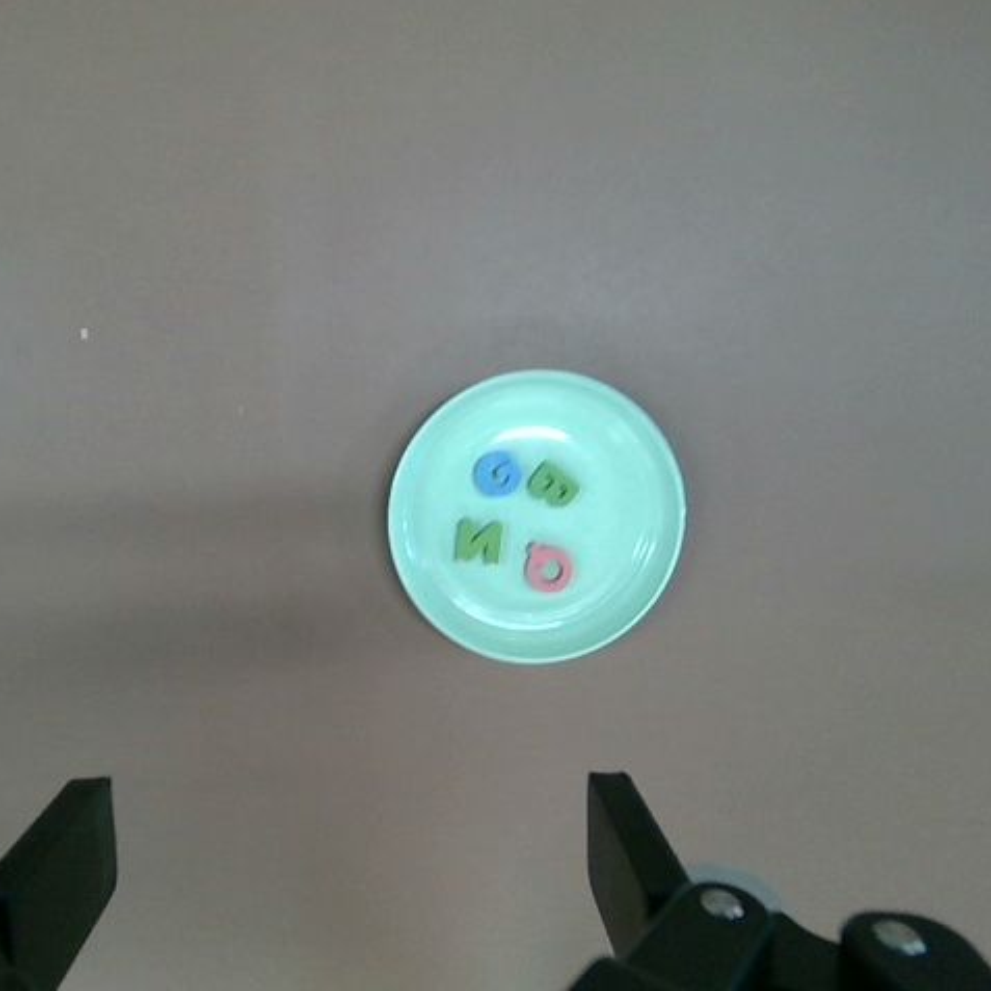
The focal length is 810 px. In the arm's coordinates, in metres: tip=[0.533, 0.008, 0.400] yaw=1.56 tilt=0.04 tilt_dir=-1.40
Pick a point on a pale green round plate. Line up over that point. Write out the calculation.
Pale green round plate: pixel (534, 493)
Going straight down, the gripper lands at: (404, 513)
Error right in the picture ≈ 0.090 m
Error up in the picture ≈ 0.012 m
Picture right, in the arm's axes = (cos(yaw), sin(yaw)) = (cos(1.56), sin(1.56)) = (0.011, 1.000)
Picture up, in the arm's axes = (-sin(yaw), cos(yaw)) = (-1.000, 0.011)
Move = error right × picture right + error up × picture up = 0.090 × (0.011, 1.000) + 0.012 × (-1.000, 0.011) = (-0.011, 0.090) m
Target = tip + move = (0.533, 0.008) + (-0.011, 0.090) = (0.522, 0.098) m
Distance to move = √((-0.011)² + 0.090²) = 0.091 m
Lined up before moving (within 0.02 m)? 0.091 ≥ 0.02, so no
